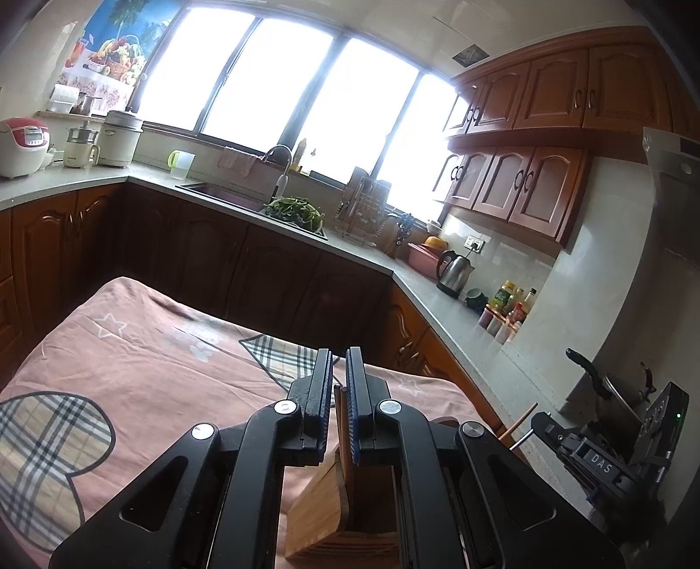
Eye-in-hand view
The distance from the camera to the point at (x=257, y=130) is 160.5 centimetres.
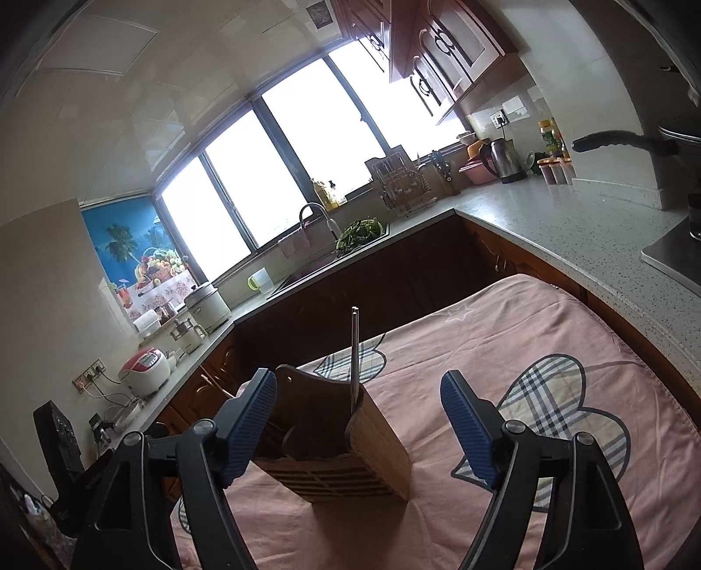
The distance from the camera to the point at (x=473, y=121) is 146.3 centimetres.
